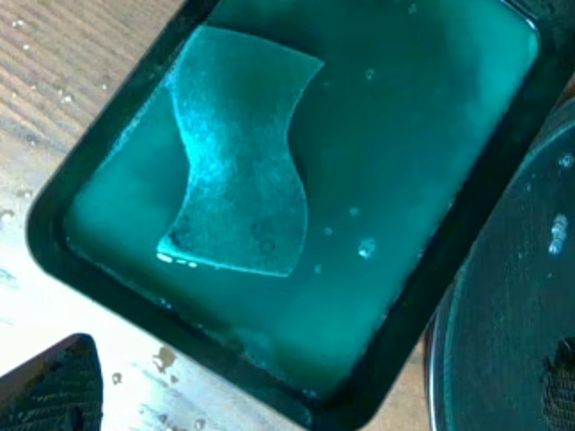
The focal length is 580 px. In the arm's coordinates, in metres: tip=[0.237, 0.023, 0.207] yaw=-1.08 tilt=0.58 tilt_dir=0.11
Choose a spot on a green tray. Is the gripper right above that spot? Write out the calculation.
Green tray: at (359, 64)
Where the gripper would land: (223, 260)
Offset right in the image ≈ 0.073 m
Offset up in the image ≈ 0.109 m
Image right, in the arm's axes = (cos(yaw), sin(yaw)) = (cos(-1.08), sin(-1.08)) = (0.471, -0.882)
Image up, in the arm's axes = (-sin(yaw), cos(yaw)) = (0.882, 0.471)
Move = offset right × image right + offset up × image up = 0.073 × (0.471, -0.882) + 0.109 × (0.882, 0.471) = (0.131, -0.013) m
Goal = tip + move = (0.237, 0.023) + (0.131, -0.013) = (0.368, 0.010) m
Length of the move = √(0.131² + (-0.013)²) = 0.132 m
Lined up (within 0.02 m)? 0.132 ≥ 0.02, so no
